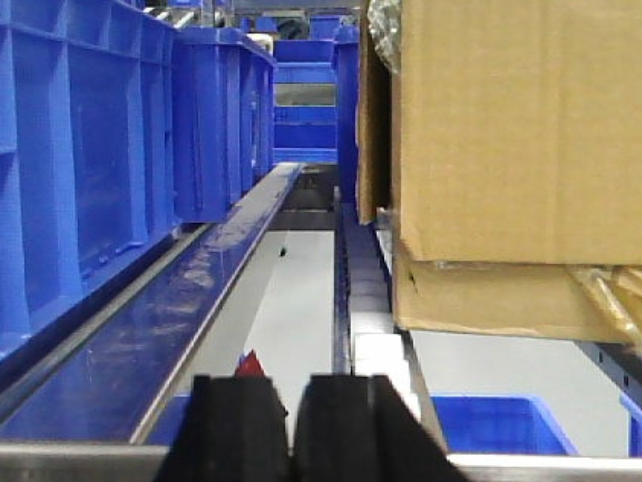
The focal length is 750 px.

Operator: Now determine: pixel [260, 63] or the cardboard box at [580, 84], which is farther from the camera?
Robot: pixel [260, 63]
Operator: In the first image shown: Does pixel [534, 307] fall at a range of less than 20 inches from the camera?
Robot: yes
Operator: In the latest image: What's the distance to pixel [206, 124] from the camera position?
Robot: about 25.4 inches
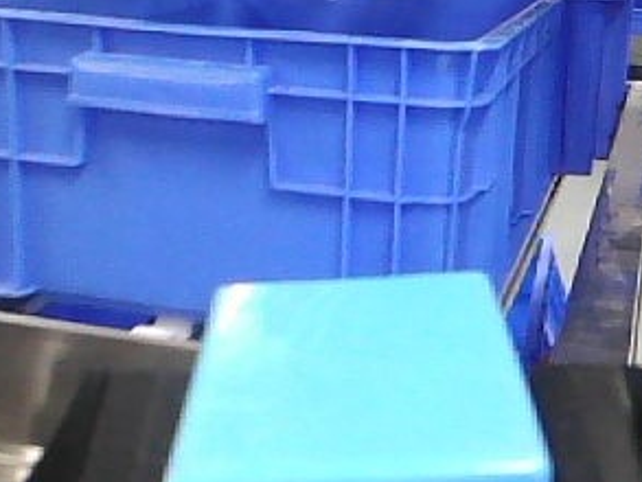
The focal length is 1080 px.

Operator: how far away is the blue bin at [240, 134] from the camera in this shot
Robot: about 21.4 inches
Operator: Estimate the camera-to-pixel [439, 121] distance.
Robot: about 19.9 inches
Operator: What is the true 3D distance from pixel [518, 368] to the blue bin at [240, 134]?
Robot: about 17.7 inches
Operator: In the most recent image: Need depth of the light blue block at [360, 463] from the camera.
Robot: about 3.5 inches
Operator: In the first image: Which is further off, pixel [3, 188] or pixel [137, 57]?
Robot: pixel [137, 57]
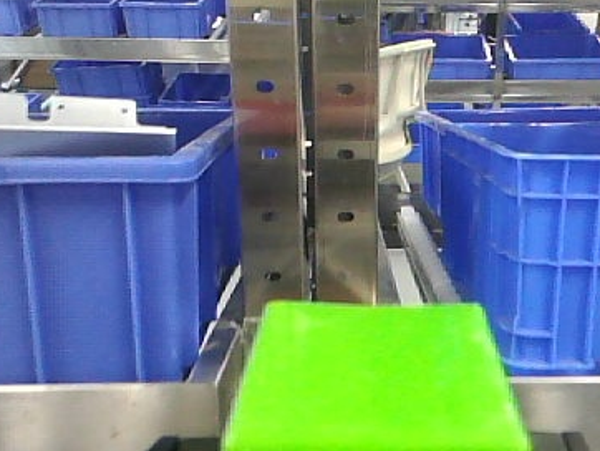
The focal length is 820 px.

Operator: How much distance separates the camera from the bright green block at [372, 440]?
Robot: about 3.2 inches
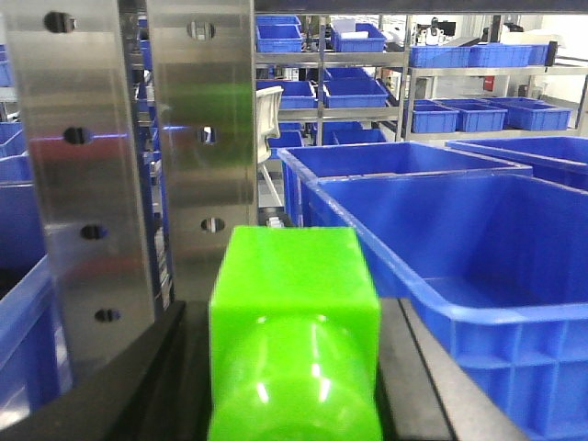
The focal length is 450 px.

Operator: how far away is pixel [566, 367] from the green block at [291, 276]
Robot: about 9.6 inches
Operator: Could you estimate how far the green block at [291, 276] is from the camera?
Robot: about 3.7 inches
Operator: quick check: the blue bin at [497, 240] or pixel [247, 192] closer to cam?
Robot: pixel [247, 192]
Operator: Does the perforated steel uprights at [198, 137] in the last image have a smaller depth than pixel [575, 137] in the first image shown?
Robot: yes
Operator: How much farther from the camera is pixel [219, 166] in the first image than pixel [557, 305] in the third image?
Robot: 3.8 inches
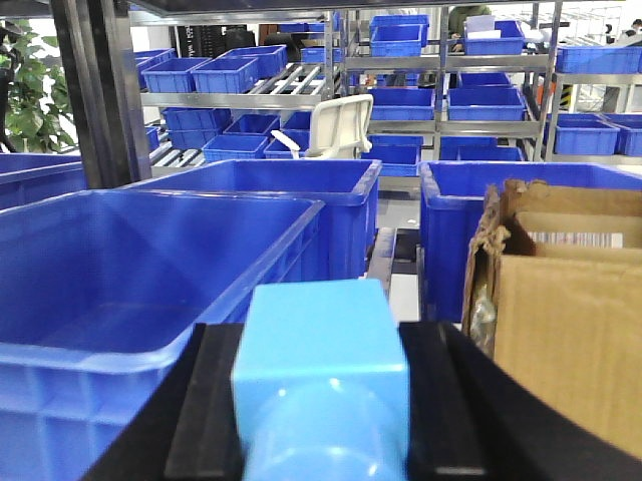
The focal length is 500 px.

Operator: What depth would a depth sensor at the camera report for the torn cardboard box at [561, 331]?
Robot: about 11.8 inches
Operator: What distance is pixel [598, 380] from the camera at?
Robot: about 11.8 inches
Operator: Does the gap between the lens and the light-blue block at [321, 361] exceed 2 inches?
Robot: yes
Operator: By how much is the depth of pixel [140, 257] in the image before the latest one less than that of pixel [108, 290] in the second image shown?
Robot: 14.4 inches
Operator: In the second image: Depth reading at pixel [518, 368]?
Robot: about 4.0 inches
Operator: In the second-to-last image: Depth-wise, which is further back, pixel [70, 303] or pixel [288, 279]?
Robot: pixel [70, 303]
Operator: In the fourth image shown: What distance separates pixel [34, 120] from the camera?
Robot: about 8.3 inches
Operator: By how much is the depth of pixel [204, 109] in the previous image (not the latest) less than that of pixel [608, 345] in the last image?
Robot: 2.7 inches
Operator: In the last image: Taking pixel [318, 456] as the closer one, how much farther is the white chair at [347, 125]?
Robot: about 81.4 inches
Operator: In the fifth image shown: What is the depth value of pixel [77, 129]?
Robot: about 34.1 inches
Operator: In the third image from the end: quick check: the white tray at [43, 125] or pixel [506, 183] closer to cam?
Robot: pixel [506, 183]
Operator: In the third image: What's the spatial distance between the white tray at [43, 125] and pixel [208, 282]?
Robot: about 7.2 inches
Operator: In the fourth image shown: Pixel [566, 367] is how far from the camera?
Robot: about 10.3 inches
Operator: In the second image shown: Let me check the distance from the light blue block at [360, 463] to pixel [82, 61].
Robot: about 19.3 inches
